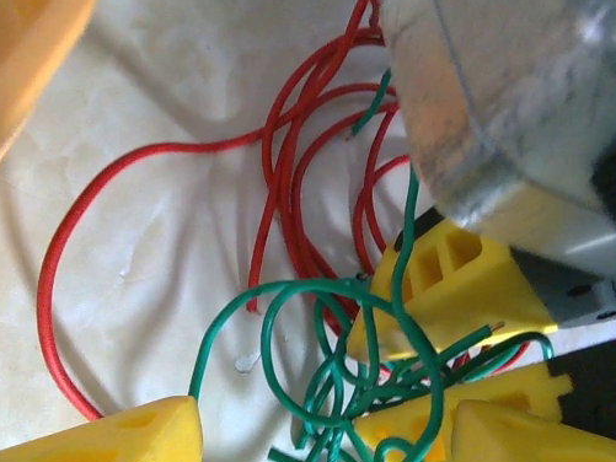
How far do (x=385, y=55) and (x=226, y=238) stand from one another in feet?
0.341

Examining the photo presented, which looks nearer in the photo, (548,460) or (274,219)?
(548,460)

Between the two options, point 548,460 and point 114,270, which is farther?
point 114,270

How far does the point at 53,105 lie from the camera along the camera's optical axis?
0.139 metres

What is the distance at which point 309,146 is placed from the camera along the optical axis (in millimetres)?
176

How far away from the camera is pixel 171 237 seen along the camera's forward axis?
5.84 inches

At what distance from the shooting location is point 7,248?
12.8cm

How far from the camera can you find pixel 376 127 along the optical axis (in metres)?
0.192

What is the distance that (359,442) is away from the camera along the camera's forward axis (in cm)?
14.2

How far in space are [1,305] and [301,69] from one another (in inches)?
4.79

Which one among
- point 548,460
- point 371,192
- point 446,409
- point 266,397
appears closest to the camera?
point 548,460

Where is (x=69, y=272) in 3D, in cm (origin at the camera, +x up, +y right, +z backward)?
(-1.1, -6.5, -13.4)

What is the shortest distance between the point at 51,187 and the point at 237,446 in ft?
0.306

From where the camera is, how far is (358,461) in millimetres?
157

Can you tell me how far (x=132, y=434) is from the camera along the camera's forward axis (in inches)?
2.94

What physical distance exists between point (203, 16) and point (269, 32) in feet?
0.079

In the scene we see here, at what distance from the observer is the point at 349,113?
0.613ft

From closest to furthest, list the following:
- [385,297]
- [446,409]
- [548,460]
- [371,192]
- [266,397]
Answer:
[548,460], [446,409], [385,297], [266,397], [371,192]

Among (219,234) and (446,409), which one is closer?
(446,409)

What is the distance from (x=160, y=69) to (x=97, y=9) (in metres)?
0.024

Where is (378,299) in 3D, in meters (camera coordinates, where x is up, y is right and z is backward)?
(-0.018, 0.018, -0.126)

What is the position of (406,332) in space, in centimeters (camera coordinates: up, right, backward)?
(-2.4, 2.4, -11.5)

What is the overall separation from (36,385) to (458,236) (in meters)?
0.115
